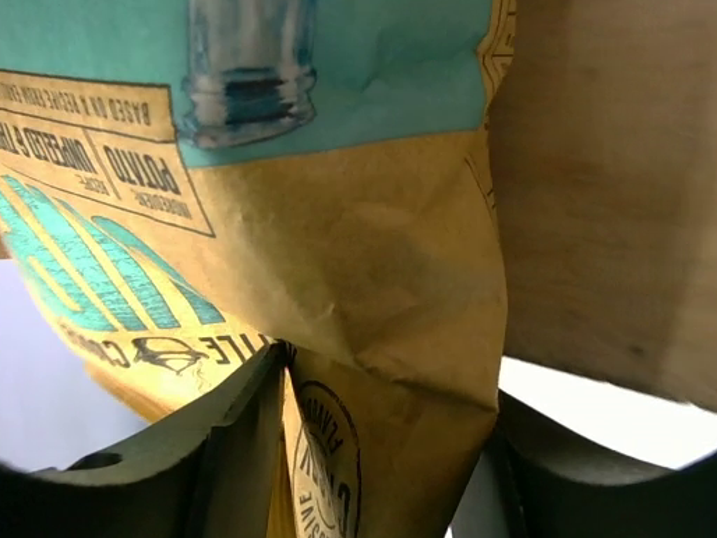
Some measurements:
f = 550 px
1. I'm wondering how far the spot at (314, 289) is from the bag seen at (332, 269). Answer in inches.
0.2 in.
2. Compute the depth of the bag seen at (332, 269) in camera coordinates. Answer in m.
0.088 m.
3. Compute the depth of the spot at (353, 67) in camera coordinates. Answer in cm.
7.9 cm.
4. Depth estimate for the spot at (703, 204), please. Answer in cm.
9.9 cm.
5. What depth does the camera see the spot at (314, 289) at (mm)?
90 mm.
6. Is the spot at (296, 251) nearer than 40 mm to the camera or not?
No.
